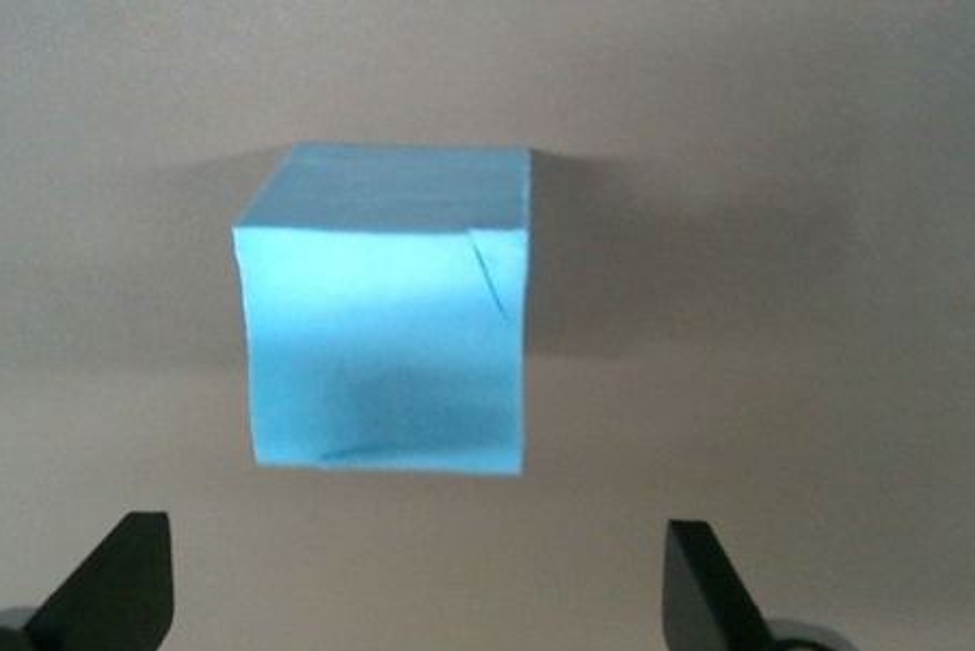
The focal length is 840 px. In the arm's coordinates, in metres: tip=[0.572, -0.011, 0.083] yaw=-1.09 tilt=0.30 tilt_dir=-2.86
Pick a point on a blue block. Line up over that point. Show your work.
Blue block: at (381, 254)
Where the gripper would land: (451, 363)
Error right in the image ≈ -0.007 m
Error up in the image ≈ 0.059 m
Image right, in the arm's axes = (cos(yaw), sin(yaw)) = (cos(-1.09), sin(-1.09)) = (0.462, -0.887)
Image up, in the arm's axes = (-sin(yaw), cos(yaw)) = (0.887, 0.462)
Move = error right * image right + error up * image up = -0.007 * (0.462, -0.887) + 0.059 * (0.887, 0.462) = (0.049, 0.033) m
Target = tip + move = (0.572, -0.011) + (0.049, 0.033) = (0.621, 0.022) m
Length of the move = sqrt(0.049^2 + 0.033^2) = 0.059 m
Lined up before the move (within 0.02 m)? 0.059 >= 0.02, so no
